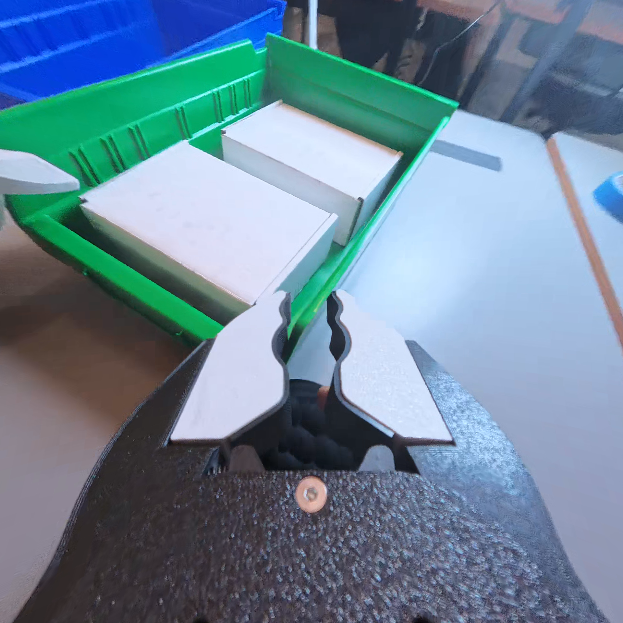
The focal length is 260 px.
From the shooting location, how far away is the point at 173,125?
0.223 metres

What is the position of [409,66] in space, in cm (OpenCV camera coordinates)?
(49.6, -123.4, 131.5)

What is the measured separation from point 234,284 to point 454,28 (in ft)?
6.117

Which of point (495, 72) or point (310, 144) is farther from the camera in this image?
point (495, 72)

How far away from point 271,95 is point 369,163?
0.506 feet

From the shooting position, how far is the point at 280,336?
3.88 inches

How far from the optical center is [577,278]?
29.7 cm

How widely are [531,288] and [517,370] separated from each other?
0.354ft

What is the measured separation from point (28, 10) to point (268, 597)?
51.4 cm

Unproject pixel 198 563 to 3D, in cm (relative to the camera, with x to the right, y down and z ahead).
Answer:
(-1.8, 4.0, 4.1)

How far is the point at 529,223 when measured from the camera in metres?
0.340

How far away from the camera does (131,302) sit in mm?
164

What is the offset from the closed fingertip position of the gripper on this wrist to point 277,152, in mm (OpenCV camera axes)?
(-30, -138, 96)

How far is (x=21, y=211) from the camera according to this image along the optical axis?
0.526ft

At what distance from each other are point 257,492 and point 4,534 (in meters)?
0.187

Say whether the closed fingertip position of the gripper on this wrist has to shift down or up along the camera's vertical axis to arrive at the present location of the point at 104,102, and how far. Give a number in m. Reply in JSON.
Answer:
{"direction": "up", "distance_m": 0.135}

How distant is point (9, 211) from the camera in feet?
0.520

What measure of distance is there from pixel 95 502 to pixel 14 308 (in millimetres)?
232

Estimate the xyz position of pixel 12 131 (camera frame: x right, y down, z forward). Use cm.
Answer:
(-17.0, -10.3, 14.9)

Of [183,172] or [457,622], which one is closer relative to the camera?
[457,622]

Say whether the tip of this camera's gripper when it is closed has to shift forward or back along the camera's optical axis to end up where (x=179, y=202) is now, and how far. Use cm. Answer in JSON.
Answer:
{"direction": "forward", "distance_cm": 4.5}

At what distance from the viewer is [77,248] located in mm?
154

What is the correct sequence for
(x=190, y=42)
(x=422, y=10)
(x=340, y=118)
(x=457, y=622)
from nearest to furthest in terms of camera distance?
(x=457, y=622) → (x=340, y=118) → (x=190, y=42) → (x=422, y=10)

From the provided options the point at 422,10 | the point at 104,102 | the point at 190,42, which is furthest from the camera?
the point at 422,10

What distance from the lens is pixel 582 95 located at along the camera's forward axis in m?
1.459

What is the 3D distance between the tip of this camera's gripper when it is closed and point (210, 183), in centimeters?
13.6
